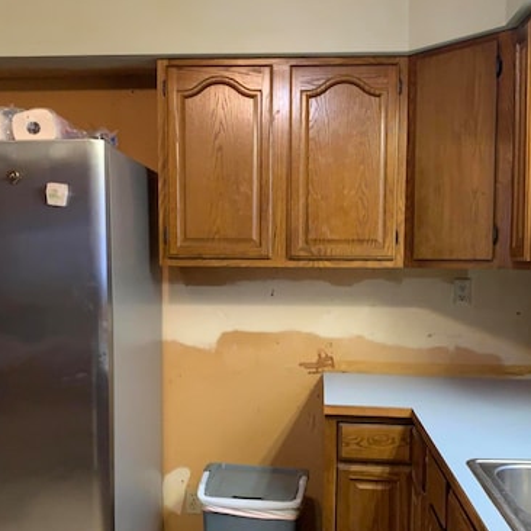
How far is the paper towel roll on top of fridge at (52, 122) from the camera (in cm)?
192.0
